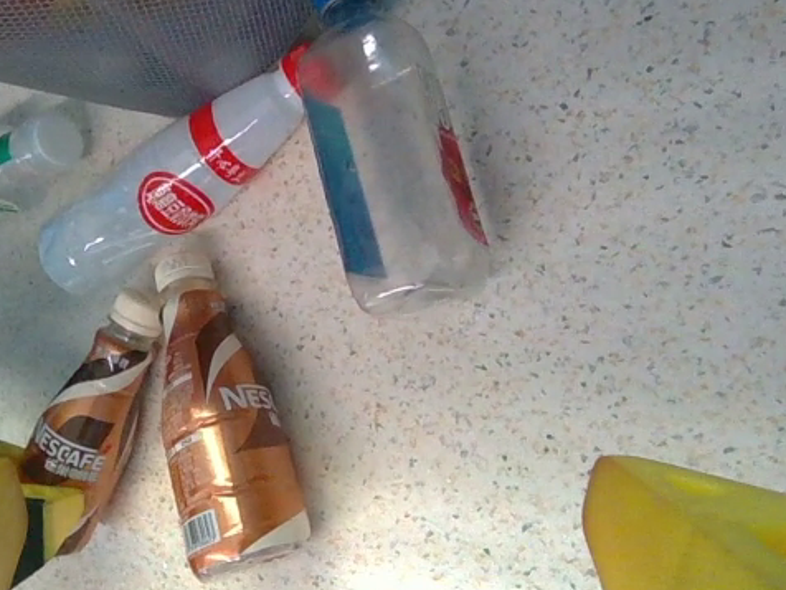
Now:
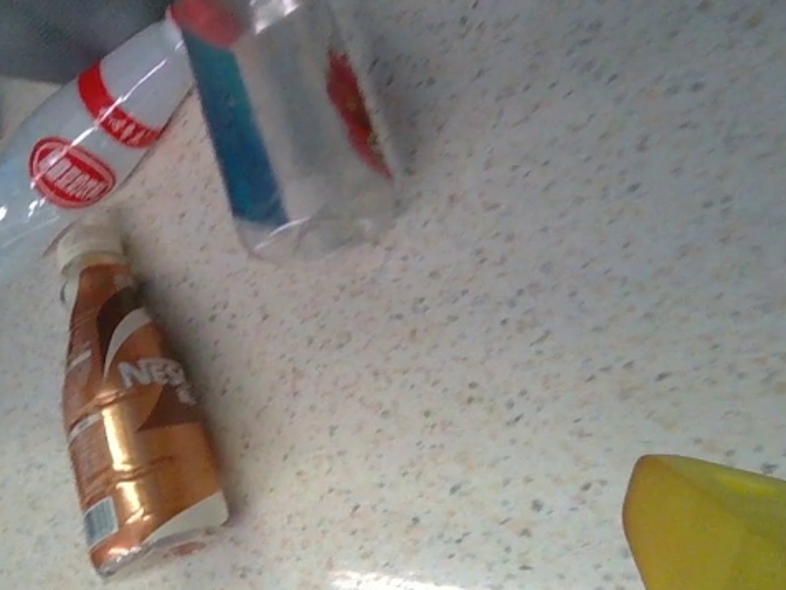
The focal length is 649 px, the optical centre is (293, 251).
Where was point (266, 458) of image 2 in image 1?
[345, 480]
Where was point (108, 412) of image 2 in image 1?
[209, 431]
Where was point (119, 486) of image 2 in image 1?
[220, 500]
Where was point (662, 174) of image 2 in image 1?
[743, 270]
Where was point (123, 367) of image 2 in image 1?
[223, 391]
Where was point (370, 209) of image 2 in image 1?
[471, 275]
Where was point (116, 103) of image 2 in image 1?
[223, 143]
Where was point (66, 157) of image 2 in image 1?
[173, 190]
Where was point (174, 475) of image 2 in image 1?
[267, 493]
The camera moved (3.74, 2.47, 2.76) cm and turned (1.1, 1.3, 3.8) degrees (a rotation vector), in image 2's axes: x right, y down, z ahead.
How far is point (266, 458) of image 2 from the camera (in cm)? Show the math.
In image 1: (345, 480)
Lens distortion: small
With the camera's turn undone = (345, 480) rotated by (-1.1, -1.3, -3.8) degrees = (346, 490)
Disparity in x = 346 - 266 = 80 px
Pixels from centre = 346 - 293 = 53 px
Depth = (focal length * move right - pixels from centre * move ahead) / disparity = (649 * 3.74 - 53 * 2.76) / 80 = (2427.26 - 146.28) / 80 = 2280.98 / 80 = 28.5 cm
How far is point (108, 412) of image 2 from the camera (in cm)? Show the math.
In image 1: (209, 431)
Lens distortion: small
With the camera's turn undone = (209, 431) rotated by (-1.1, -1.3, -3.8) degrees = (206, 451)
Disparity in x = 206 - 108 = 98 px
Pixels from centre = 206 - 293 = -87 px
Depth = (focal length * move right - pixels from centre * move ahead) / disparity = (649 * 3.74 - (-87) * 2.76) / 98 = (2427.26 - (-240.12)) / 98 = 2667.38 / 98 = 27.2 cm
